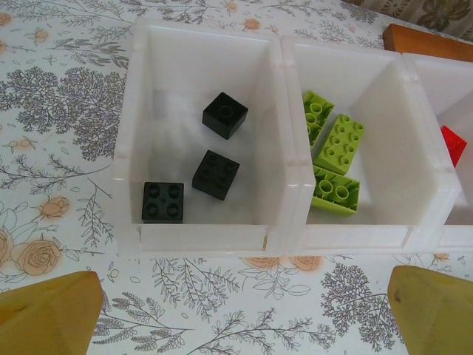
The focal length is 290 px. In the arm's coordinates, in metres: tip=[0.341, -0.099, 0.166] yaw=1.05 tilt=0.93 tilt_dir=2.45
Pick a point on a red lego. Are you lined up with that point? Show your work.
Red lego: pixel (453, 144)
Where the gripper would land if lowered vertically: (202, 304)
Offset right in the image: about 0.263 m
Offset up in the image: about 0.160 m
Image right, in the arm's axes = (cos(yaw), sin(yaw)) = (cos(1.05), sin(1.05)) = (0.498, 0.867)
Image up, in the arm's axes = (-sin(yaw), cos(yaw)) = (-0.867, 0.498)
Move = offset right * image right + offset up * image up = 0.263 * (0.498, 0.867) + 0.160 * (-0.867, 0.498) = (-0.008, 0.308) m
New position = tip + move = (0.341, -0.099) + (-0.008, 0.308) = (0.333, 0.209) m
Length of the move = sqrt((-0.008)^2 + 0.308^2) = 0.308 m
Lined up (within 0.02 m)? 0.308 >= 0.02, so no
